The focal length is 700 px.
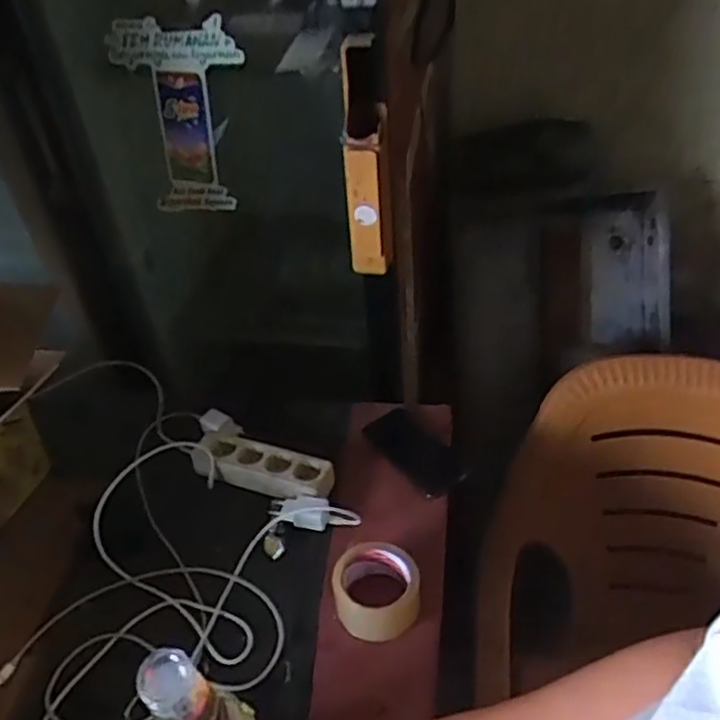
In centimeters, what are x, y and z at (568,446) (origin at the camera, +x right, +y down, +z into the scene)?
(33.1, 13.6, 110.3)

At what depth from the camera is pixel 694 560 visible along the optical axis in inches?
44.02

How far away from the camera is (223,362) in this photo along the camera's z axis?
50.97 inches

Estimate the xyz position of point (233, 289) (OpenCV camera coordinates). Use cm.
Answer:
(-22.7, -12.6, 125.2)

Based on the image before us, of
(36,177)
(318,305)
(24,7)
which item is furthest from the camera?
(318,305)

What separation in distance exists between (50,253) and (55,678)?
608 mm

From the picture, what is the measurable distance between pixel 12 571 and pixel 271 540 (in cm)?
32.3

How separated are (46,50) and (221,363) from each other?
59.9 cm

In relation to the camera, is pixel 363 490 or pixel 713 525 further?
pixel 713 525

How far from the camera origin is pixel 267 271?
49.55 inches

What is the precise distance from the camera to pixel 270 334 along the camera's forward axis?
4.209ft

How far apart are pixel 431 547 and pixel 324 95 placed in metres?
0.613

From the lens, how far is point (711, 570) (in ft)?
3.652

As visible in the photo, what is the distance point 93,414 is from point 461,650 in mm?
683

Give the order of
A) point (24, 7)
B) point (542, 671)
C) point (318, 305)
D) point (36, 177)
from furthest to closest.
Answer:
point (318, 305)
point (542, 671)
point (36, 177)
point (24, 7)

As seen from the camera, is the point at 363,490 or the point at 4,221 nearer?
the point at 363,490

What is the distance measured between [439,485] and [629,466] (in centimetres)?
37.2

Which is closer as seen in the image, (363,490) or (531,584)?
(363,490)

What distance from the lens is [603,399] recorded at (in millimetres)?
1095

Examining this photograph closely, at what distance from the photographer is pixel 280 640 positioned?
2.491 feet

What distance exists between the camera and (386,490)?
36.52 inches

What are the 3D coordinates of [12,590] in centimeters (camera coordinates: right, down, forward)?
(-42.7, 28.4, 85.6)

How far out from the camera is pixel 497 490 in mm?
1115
